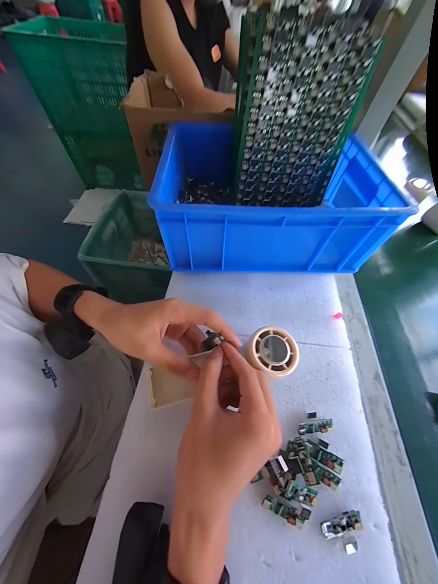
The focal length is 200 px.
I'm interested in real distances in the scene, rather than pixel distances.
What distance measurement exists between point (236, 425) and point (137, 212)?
120.1cm

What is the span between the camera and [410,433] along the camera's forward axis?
0.269m

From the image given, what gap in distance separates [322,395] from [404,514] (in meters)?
0.139

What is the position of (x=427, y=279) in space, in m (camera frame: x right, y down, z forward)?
(0.513, -0.031, 0.498)

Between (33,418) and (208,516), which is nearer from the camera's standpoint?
(208,516)

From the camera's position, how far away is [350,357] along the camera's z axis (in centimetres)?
27.3

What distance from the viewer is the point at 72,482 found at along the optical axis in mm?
308

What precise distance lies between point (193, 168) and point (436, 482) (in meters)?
0.618

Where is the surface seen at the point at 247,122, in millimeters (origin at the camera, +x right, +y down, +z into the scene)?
(42, -249, 299)

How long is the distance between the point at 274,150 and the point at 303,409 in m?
0.377

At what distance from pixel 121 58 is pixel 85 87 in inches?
12.39

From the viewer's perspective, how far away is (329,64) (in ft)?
0.848

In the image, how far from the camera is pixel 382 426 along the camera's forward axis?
0.865 ft

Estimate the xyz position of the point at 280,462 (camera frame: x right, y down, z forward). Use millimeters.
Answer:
(61, 169, 202)

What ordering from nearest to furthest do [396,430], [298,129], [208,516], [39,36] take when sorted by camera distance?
[208,516] → [396,430] → [298,129] → [39,36]

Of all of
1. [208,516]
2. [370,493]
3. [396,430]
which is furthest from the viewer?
[396,430]

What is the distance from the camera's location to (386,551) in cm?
18.6

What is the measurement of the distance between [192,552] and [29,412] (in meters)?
0.196

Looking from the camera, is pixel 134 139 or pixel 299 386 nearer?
pixel 299 386

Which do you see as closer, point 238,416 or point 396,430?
point 238,416

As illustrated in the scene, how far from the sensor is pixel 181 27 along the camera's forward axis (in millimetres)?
717

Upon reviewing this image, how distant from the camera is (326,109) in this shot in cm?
29.5

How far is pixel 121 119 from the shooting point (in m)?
1.410
